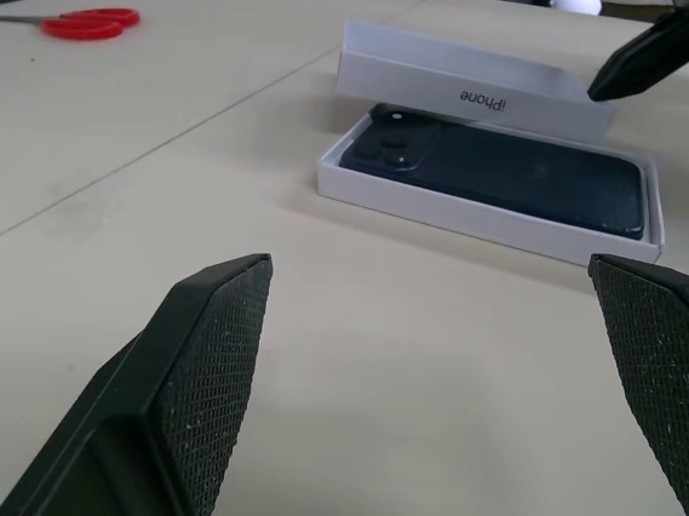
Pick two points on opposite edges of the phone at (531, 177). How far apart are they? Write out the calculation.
Physical span: about 16.1 cm
Endpoints: (358, 138), (641, 202)
Span in the image = sqrt((641 - 358)^2 + (202 - 138)^2) = 290 px
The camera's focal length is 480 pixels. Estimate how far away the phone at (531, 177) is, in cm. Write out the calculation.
Depth = focal length * physical span / span in the image = 480 * 16.1 / 290 = 26.6 cm
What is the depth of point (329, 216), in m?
0.259
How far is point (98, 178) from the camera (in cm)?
27.5
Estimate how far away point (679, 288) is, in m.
0.074
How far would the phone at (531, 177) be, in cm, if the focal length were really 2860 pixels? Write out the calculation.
Depth = focal length * physical span / span in the image = 2860 * 16.1 / 290 = 158.8 cm
